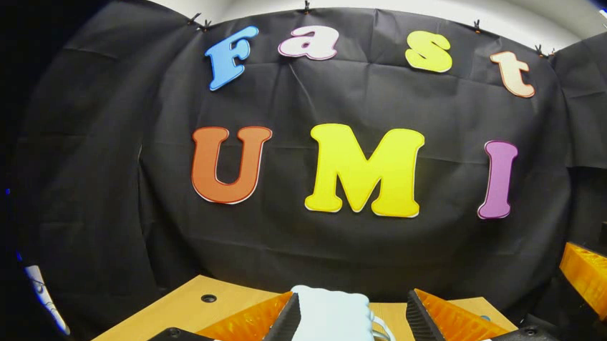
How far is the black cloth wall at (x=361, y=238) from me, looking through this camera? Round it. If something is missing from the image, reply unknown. 0.61 m
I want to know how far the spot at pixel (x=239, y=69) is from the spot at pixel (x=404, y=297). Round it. 1.10 m
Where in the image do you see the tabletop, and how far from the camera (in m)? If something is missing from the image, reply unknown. (x=209, y=297), 0.58 m
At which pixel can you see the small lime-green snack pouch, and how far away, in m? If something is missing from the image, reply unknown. unknown
